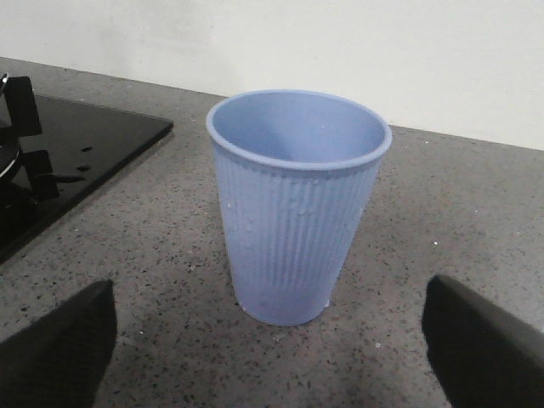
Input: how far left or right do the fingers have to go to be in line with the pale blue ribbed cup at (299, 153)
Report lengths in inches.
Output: Maybe 0.6 inches to the right.
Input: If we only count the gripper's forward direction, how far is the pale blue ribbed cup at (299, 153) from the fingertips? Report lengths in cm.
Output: 11.7 centimeters from the fingertips.
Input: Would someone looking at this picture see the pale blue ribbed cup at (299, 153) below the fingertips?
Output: No.
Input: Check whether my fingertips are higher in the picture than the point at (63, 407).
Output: Yes.
